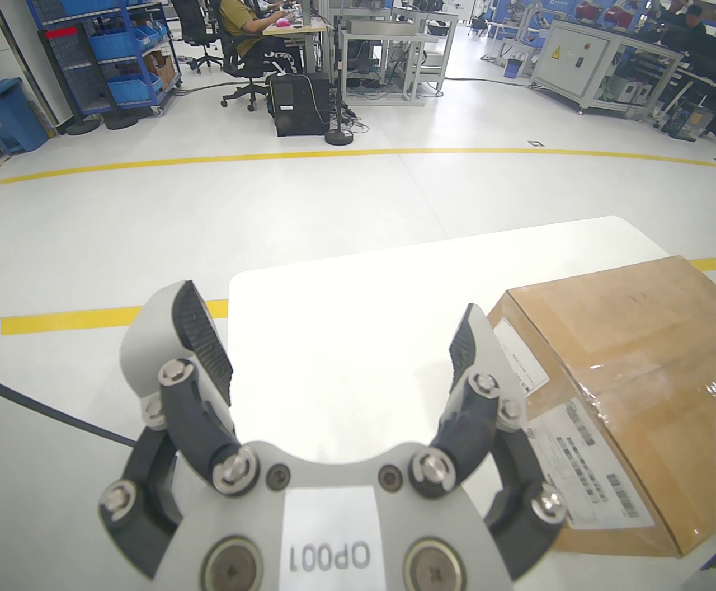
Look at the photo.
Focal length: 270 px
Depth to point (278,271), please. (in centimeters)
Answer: Roughly 52.2 centimeters.
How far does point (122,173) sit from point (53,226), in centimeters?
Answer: Roughly 65.0 centimeters.
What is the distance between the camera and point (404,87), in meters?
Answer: Roughly 3.133 meters.
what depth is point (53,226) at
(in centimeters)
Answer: Roughly 148.5 centimeters.
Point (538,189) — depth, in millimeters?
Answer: Roughly 1910 millimeters.
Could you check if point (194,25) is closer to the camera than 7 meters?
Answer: Yes.
